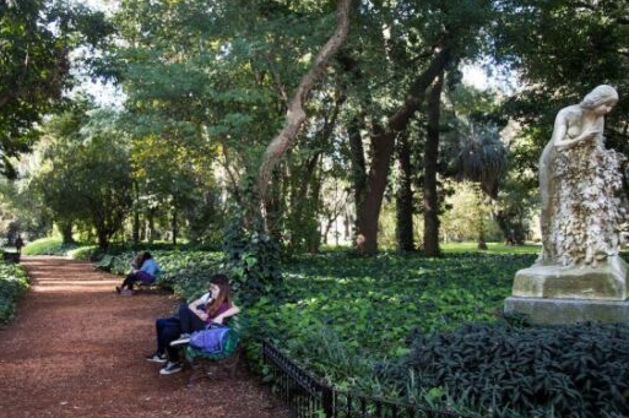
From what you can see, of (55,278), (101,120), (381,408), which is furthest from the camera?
(55,278)

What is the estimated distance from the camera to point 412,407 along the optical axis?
3.68 m

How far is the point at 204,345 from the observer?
6058 mm

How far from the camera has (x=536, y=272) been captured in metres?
6.06

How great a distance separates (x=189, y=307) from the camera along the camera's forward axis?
675cm

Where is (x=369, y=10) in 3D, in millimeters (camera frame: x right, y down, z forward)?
(1298, -4708, 14191)

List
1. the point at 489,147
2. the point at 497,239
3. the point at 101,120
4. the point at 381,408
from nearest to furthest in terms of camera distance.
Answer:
the point at 381,408 → the point at 101,120 → the point at 489,147 → the point at 497,239

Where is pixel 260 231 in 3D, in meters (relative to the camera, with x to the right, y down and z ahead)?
(-0.90, 0.37, 9.83)

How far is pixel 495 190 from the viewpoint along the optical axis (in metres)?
33.6

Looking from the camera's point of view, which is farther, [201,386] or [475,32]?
[475,32]

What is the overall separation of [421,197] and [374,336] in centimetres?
2262

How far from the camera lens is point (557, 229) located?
243 inches

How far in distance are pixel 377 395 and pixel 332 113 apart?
1487 cm

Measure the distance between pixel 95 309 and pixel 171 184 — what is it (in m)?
9.78

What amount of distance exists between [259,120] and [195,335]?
34.0 ft

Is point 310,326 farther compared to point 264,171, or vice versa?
point 264,171

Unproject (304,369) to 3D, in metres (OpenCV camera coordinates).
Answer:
(-0.08, 1.29, 4.77)

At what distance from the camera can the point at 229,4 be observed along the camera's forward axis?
12.6 meters

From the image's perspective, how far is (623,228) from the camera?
601cm

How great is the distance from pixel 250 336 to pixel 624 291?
3.79m

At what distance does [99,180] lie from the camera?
86.1 ft

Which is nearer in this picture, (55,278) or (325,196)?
(55,278)

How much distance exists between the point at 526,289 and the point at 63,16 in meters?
12.4
